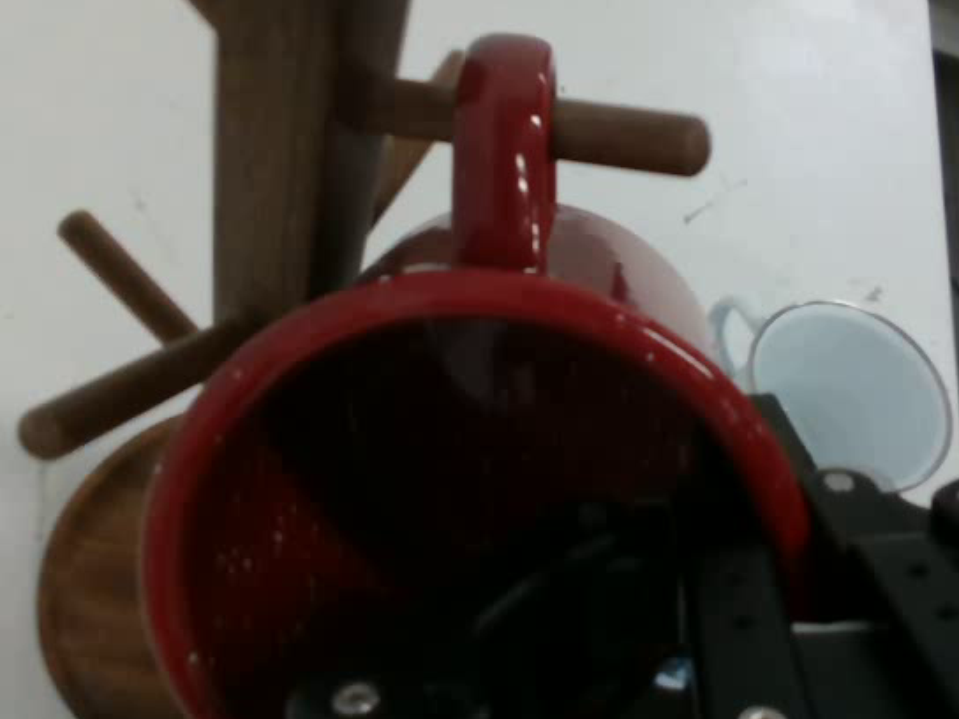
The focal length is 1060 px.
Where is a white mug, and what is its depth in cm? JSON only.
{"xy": [859, 390], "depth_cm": 44.3}
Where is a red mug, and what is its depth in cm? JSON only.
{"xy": [330, 446], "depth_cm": 19.7}
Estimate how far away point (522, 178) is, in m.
0.145
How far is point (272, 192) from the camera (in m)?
0.172
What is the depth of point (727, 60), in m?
0.599
